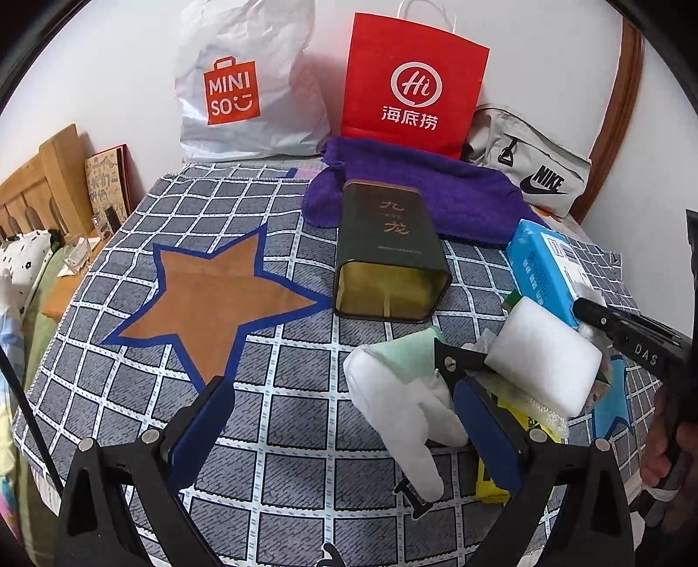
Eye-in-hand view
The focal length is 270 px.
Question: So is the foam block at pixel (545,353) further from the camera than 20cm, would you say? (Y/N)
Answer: N.

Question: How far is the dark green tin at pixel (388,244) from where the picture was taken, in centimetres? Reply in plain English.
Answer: The dark green tin at pixel (388,244) sits 17.9cm from the camera.

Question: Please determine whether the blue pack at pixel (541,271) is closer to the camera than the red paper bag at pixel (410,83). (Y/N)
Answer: Y.

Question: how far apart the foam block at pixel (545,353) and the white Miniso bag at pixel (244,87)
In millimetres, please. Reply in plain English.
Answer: The distance separating the foam block at pixel (545,353) and the white Miniso bag at pixel (244,87) is roughly 431mm.

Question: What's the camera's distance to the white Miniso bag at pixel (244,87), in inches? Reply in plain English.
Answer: From the lens, the white Miniso bag at pixel (244,87) is about 10.0in away.

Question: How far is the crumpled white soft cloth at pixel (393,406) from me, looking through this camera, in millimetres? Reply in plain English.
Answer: From the lens, the crumpled white soft cloth at pixel (393,406) is about 133mm away.

